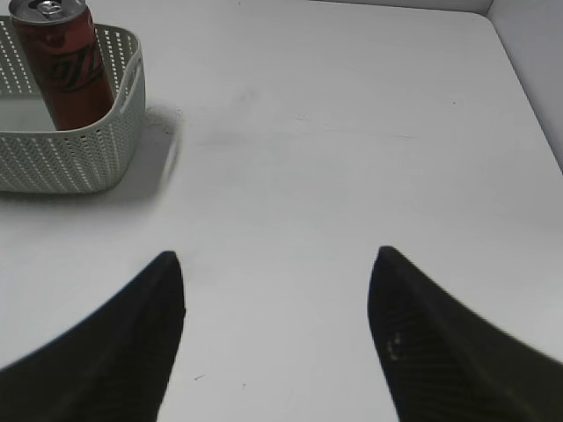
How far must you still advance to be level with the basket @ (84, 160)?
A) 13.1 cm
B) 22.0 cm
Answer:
B
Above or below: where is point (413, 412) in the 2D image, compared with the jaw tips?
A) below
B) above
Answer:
A
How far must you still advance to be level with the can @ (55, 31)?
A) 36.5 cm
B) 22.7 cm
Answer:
B
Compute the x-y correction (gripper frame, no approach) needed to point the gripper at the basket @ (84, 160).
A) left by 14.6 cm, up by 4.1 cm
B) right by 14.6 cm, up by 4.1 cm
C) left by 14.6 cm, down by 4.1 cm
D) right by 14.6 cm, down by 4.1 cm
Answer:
C
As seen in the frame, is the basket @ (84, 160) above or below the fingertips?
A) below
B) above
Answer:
B
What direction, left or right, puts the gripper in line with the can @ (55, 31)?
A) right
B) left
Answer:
B
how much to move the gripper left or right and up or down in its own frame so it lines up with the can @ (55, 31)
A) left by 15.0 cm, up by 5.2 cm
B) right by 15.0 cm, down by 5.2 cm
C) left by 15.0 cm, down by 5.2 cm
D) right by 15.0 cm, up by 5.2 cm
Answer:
A
